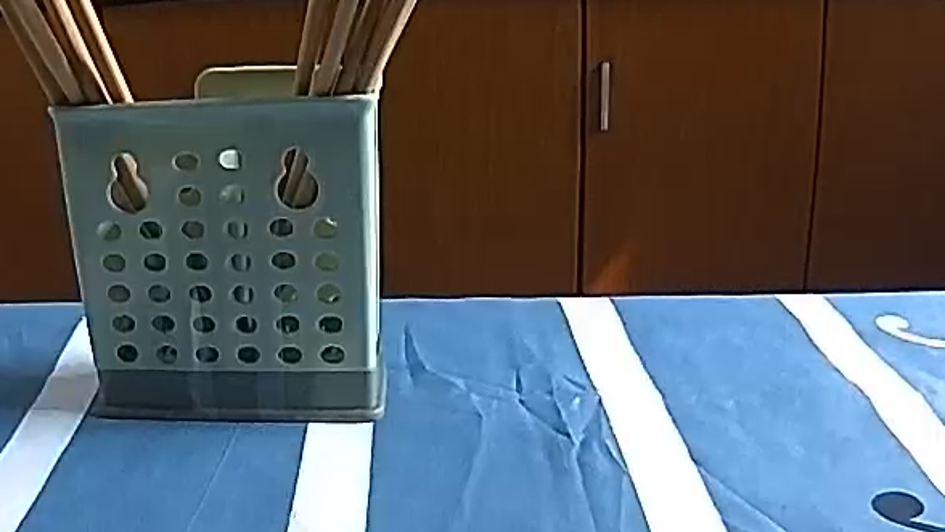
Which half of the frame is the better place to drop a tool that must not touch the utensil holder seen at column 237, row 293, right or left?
right

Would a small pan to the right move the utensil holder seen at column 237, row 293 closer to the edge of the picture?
yes

